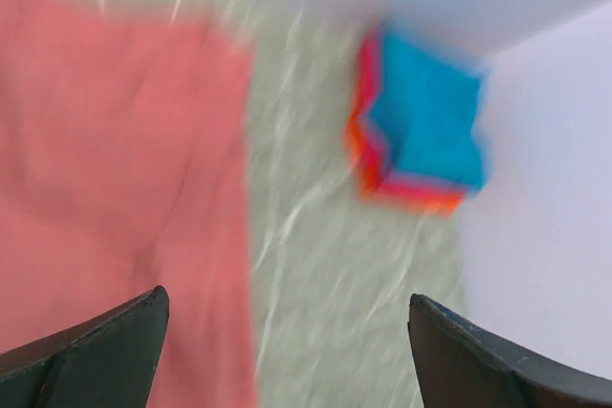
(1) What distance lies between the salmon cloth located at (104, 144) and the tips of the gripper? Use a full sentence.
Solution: The salmon cloth lies roughly 0.314 m from the fingertips.
